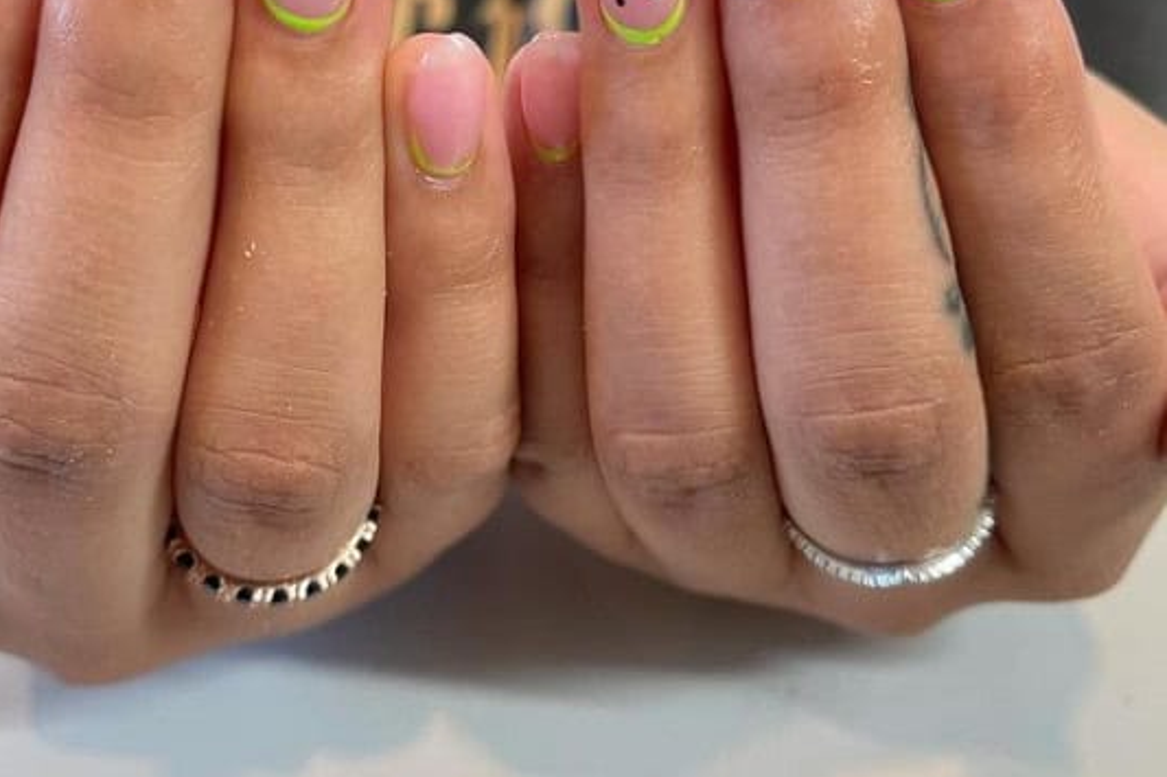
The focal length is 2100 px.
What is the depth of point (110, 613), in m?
0.219
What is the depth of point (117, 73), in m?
0.200
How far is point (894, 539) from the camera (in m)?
0.219
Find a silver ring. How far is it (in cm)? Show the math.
Pixel: (898, 570)
Endpoints: (811, 563), (988, 539)
Apparent size = √((988 − 811)² + (563 − 539)²) = 179 px
Physical size ≈ 1.9 cm
Depth = focal length × physical size ÷ apparent size = 2100 × 1.9 ÷ 179 = 22.3 cm
